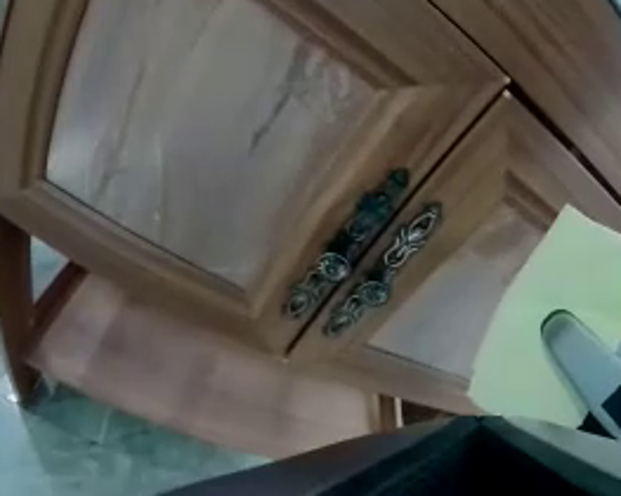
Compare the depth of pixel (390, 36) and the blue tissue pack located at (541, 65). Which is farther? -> Not in the image
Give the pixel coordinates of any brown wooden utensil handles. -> Not in frame
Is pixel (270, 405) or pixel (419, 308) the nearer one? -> pixel (419, 308)
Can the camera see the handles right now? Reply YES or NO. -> YES
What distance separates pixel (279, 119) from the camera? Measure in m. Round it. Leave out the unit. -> 0.21
